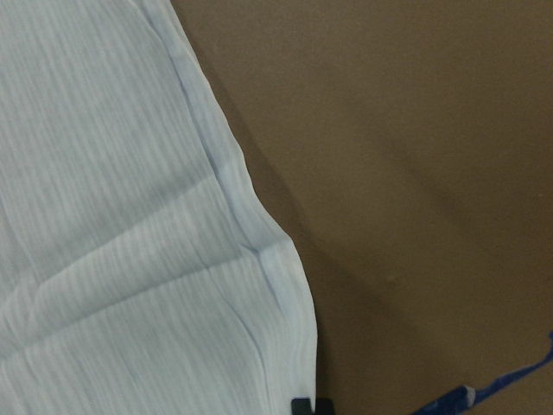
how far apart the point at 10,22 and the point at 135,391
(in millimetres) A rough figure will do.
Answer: around 214 millimeters
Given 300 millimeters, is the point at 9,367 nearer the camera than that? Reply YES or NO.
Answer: YES
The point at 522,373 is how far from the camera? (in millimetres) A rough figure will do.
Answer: around 173 millimeters
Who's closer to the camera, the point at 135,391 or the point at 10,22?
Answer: the point at 135,391
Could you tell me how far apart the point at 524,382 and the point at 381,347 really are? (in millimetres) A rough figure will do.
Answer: around 61 millimeters
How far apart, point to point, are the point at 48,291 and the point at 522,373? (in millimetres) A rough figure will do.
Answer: around 227 millimeters
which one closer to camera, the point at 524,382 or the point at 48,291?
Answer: the point at 524,382
